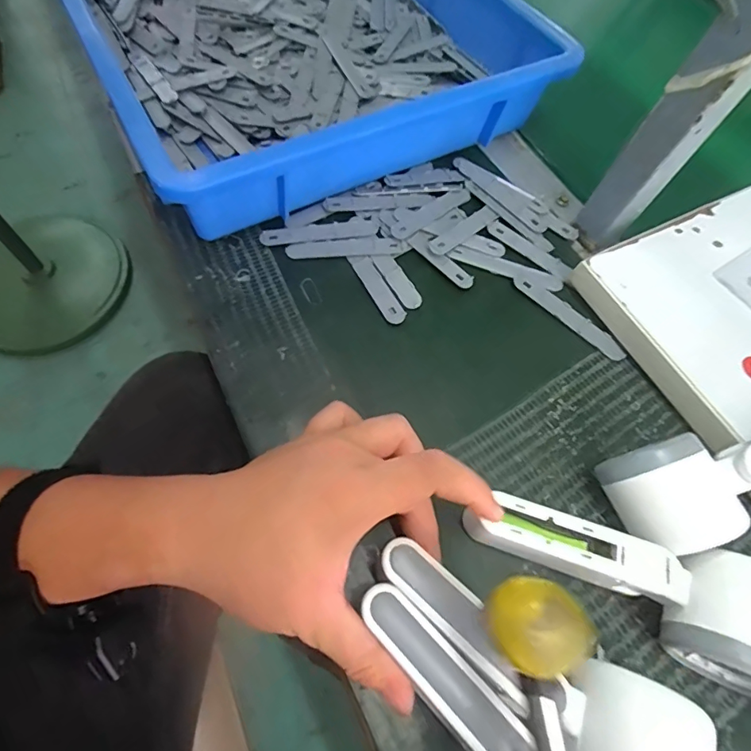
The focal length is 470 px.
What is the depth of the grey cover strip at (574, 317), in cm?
36.2
